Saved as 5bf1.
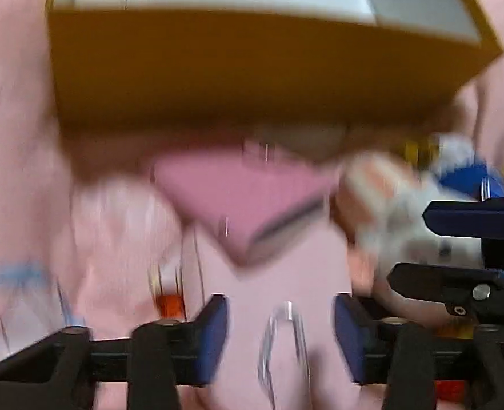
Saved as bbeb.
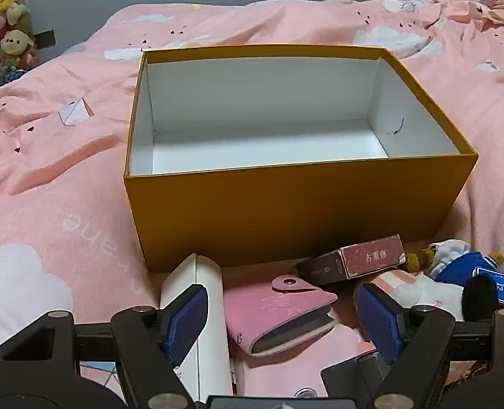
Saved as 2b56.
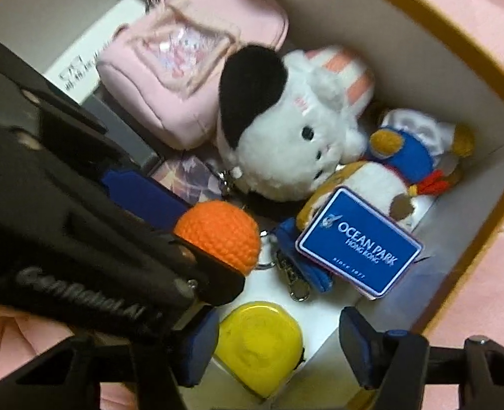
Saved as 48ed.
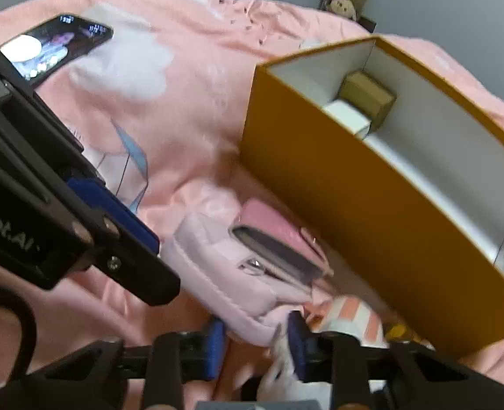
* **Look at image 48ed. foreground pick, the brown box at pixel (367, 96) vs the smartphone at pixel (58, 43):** smartphone
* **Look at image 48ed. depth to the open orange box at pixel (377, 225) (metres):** 0.240
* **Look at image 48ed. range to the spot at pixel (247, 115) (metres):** 0.294
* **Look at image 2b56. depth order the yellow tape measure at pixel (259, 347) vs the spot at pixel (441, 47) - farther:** yellow tape measure at pixel (259, 347)
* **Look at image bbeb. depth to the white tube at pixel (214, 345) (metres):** 0.238
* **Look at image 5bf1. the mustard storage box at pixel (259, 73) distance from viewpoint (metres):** 0.233
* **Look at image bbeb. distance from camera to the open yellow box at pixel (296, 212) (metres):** 0.303
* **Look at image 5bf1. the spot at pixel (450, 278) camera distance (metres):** 0.146
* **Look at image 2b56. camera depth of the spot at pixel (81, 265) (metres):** 0.069
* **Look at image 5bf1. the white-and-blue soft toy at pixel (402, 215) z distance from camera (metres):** 0.222
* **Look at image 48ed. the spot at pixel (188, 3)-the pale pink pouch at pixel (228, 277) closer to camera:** pale pink pouch at pixel (228, 277)
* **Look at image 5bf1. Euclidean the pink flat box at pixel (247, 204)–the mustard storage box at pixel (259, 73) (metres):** 0.075
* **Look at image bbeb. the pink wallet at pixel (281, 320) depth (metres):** 0.240
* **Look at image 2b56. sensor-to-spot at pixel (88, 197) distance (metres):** 0.096
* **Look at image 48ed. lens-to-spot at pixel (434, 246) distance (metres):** 0.205
